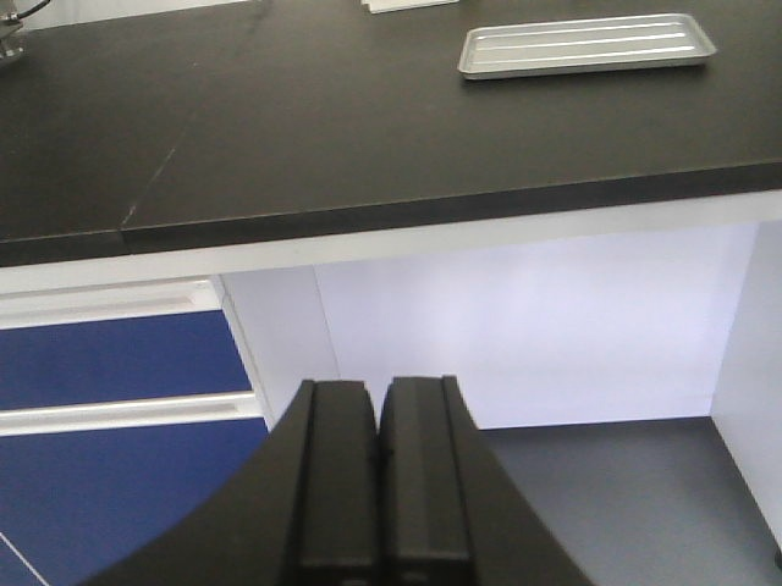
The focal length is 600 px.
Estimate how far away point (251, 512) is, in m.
0.078
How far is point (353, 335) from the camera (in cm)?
104.4
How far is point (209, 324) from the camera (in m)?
0.566
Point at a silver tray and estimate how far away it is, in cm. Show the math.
Location: (653, 39)
Endpoints: (462, 54), (706, 37)
Size in pixels = sqrt((706 - 462)^2 + (54 - 37)^2) = 245 px
Real size ≈ 24.1 cm
Distance from the camera = focal length * real size / size in pixels = 600 * 24.1 / 245 = 59.0 cm
